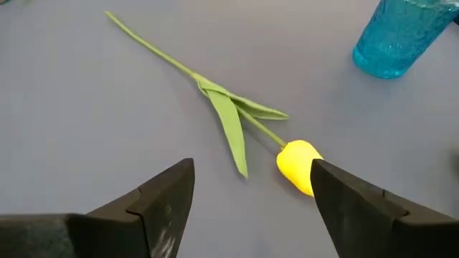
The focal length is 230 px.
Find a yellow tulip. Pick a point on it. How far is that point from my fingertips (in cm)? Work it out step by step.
Where the fingertips would meet: pixel (256, 169), depth ≈ 10.9 cm
Yellow tulip: pixel (297, 165), depth ≈ 18.2 cm
Ahead = object depth − fingertip depth = 18.2 − 10.9 = 7.3 cm
Right of the fingertips ≈ 3.9 cm
Down from the fingertips ≈ 0.9 cm
Straight-line distance = √(ahead² + right² + down²) = √(7.3² + 3.9² + 0.9²) = 8.3 cm
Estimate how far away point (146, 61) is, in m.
0.274
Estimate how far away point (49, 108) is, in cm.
23.8
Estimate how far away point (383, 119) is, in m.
0.237
